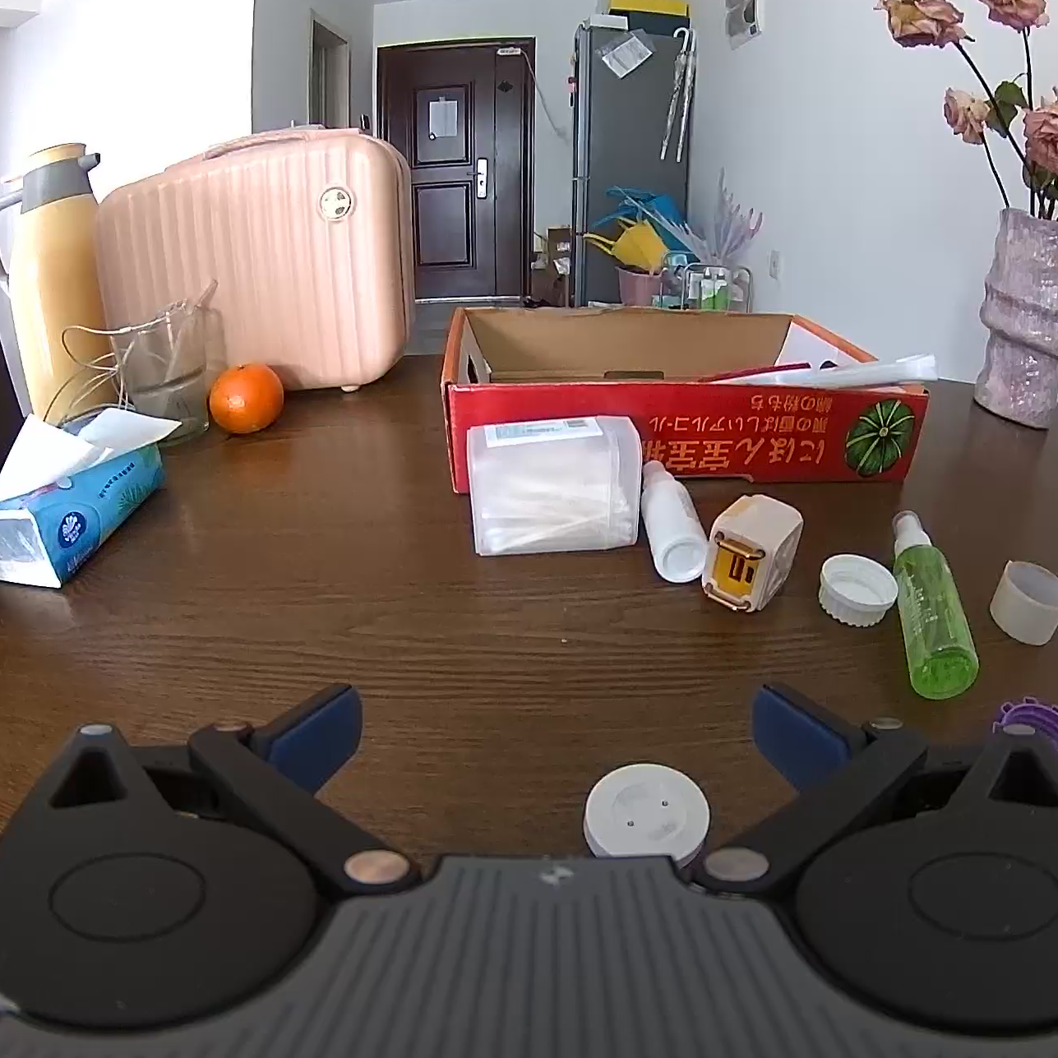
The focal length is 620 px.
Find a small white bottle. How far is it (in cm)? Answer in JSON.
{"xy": [671, 524], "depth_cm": 29.6}
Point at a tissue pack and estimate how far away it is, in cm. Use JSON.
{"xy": [61, 515], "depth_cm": 27.0}
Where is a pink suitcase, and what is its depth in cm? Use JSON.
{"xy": [258, 261], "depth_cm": 43.7}
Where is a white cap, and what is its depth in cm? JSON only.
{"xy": [858, 589], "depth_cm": 27.0}
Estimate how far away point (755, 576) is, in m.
0.27
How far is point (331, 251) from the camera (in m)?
0.45
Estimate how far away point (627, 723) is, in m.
0.22
